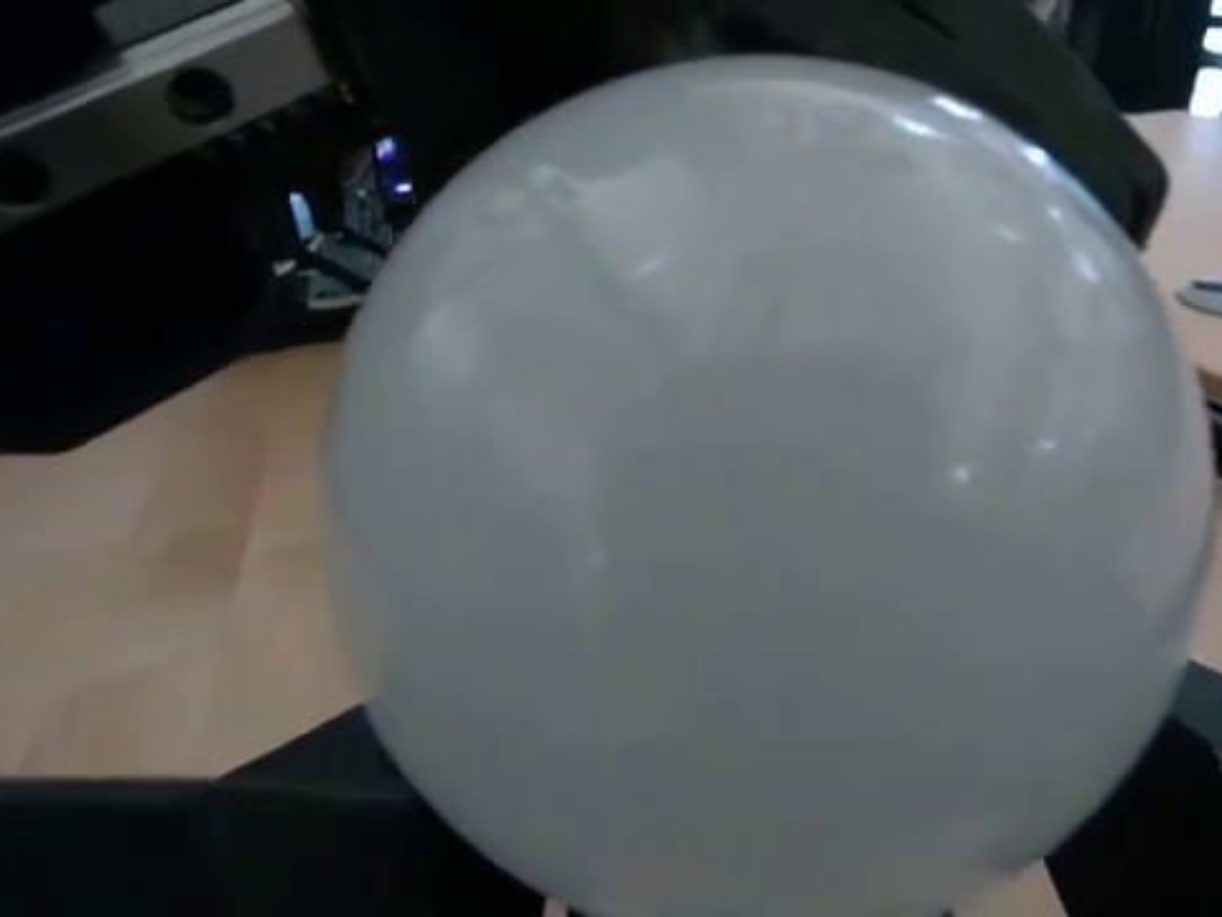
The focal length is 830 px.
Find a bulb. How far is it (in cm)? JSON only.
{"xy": [767, 462], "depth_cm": 5.4}
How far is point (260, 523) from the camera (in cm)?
32.4
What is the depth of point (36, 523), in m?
0.336
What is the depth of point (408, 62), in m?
0.085
